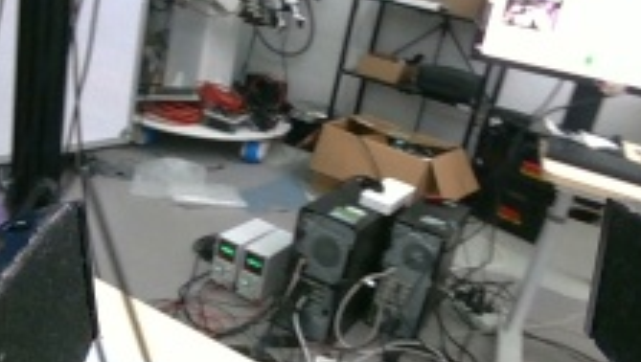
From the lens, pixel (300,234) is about 63 inches away.
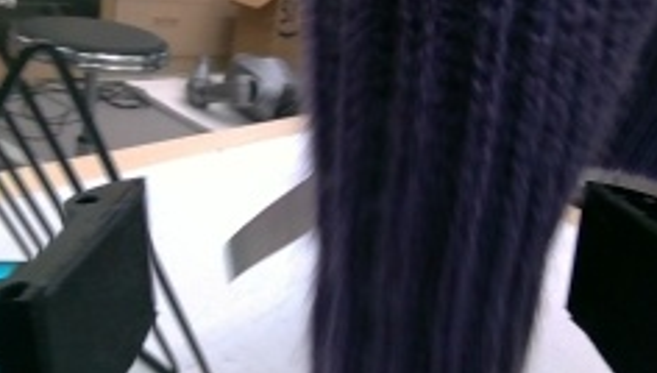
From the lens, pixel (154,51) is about 49 inches away.
